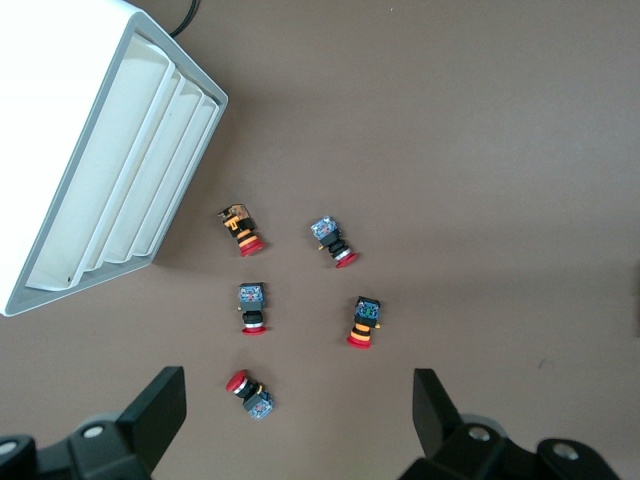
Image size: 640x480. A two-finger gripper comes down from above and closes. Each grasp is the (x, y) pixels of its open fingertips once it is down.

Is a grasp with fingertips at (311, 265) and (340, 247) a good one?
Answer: No

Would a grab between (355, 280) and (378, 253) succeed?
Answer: No

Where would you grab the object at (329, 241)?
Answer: [[320, 251], [349, 231]]

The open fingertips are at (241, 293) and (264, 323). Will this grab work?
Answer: No

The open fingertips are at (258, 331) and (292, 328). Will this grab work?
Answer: No

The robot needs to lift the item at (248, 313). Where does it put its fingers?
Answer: [[236, 307], [271, 306]]

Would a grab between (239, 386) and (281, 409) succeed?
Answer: No

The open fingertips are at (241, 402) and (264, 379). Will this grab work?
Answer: Yes

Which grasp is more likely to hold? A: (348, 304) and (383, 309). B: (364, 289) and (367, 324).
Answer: A

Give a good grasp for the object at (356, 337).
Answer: [[346, 315], [380, 324]]

